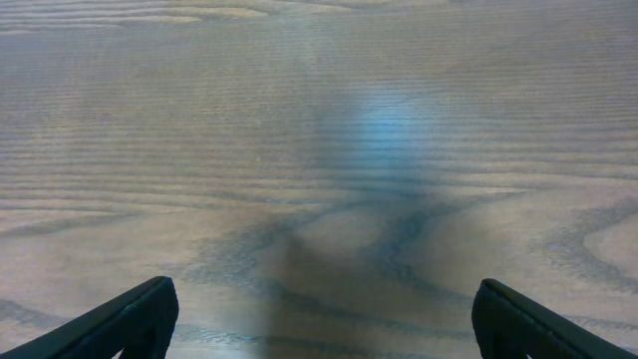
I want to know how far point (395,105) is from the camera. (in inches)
9.5
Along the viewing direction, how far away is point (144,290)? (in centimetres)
8.2
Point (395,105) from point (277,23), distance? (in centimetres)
13.2
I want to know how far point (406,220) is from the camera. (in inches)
8.0
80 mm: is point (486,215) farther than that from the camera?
yes
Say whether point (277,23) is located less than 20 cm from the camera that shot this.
no
